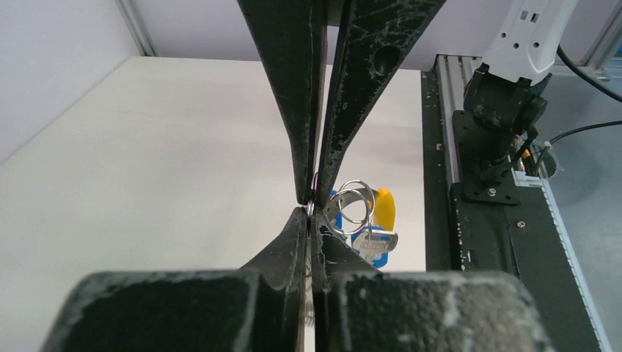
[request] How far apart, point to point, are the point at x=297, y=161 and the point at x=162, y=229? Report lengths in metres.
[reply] 0.373 meters.
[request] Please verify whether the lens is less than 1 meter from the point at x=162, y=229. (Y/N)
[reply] Y.
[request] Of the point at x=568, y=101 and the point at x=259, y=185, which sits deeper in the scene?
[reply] The point at x=568, y=101.
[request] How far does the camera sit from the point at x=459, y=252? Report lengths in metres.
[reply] 0.378 meters.
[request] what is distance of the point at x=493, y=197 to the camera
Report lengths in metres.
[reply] 0.418 meters.
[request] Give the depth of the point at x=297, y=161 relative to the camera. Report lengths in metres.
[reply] 0.123 meters.
